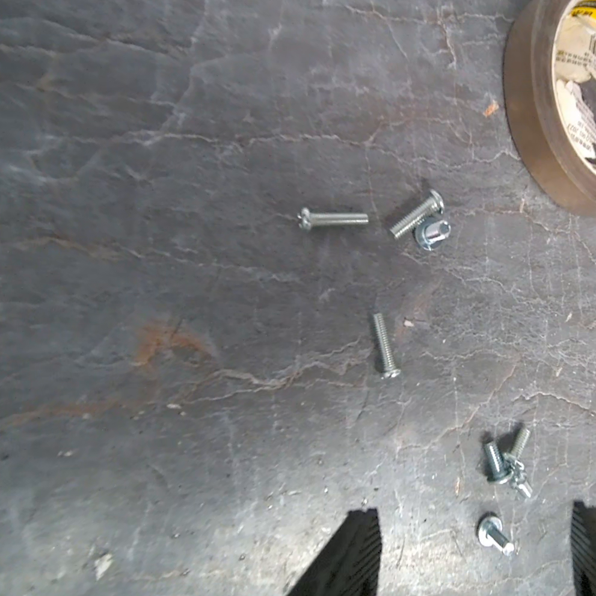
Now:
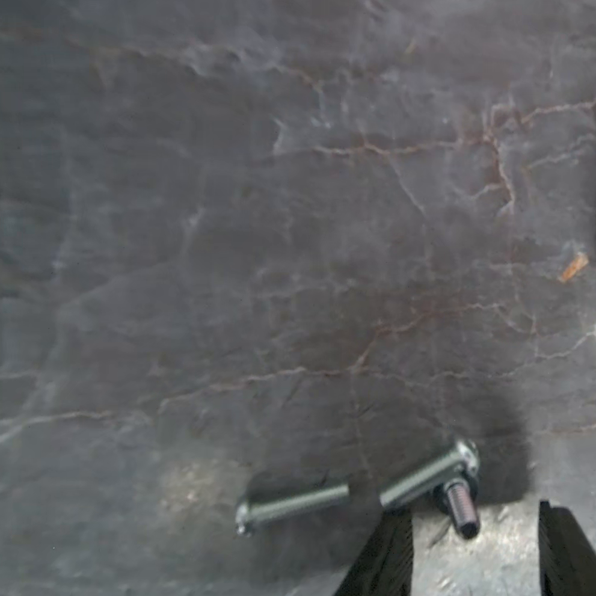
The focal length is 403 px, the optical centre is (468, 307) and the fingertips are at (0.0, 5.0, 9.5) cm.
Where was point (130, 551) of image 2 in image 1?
[223, 238]
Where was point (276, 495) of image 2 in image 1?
[323, 211]
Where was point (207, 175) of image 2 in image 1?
[285, 7]
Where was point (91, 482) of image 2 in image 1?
[202, 185]
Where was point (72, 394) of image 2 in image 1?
[195, 123]
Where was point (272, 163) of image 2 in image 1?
[321, 9]
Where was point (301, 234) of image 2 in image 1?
[337, 53]
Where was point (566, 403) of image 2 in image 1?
[492, 193]
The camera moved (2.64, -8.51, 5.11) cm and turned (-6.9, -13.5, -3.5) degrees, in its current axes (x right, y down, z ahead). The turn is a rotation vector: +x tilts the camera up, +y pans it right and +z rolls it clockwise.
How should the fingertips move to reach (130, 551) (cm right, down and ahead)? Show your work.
Match in image 1: (223, 238)
Lens distortion: small
Corrected for the turn = (223, 238) rotated by (6.9, 13.5, 3.5) degrees = (339, 185)
Disparity in y = 185 - 551 = -366 px
Pixels from centre = 185 - 307 = -122 px
Depth = (focal length * move down - pixels from centre * move ahead) / disparity = (403 * (-8.51) - (-122) * 5.11) / (-366) = (-3429.53 - (-623.42)) / (-366) = -2806.11 / (-366) = 7.7 cm
Right of the camera: about -6.5 cm
Down from the camera: about 4.4 cm
Offset = (right, down, depth) - fingertips = (-6.5, 4.4, 7.7) - (0.0, 5.0, 9.5) = (-6.5, -0.6, -1.8) cm
If I closed now, would that point be between the fingertips? no
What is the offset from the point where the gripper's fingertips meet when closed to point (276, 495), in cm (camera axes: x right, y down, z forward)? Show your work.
Match in image 1: (323, 211)
Lens distortion: small
Corrected for the turn = (323, 211) rotated by (6.9, 13.5, 3.5) degrees = (428, 159)
Disparity in y = 159 - 495 = -336 px
Pixels from centre = 159 - 307 = -148 px
Depth = (focal length * move down - pixels from centre * move ahead) / disparity = (403 * (-8.51) - (-148) * 5.11) / (-336) = (-3429.53 - (-756.28)) / (-336) = -2673.25 / (-336) = 8.0 cm
Right of the camera: about -3.8 cm
Down from the camera: about 3.5 cm
Offset = (right, down, depth) - fingertips = (-3.8, 3.5, 8.0) - (0.0, 5.0, 9.5) = (-3.8, -1.5, -1.5) cm
If I closed now, would that point be between the fingertips? no
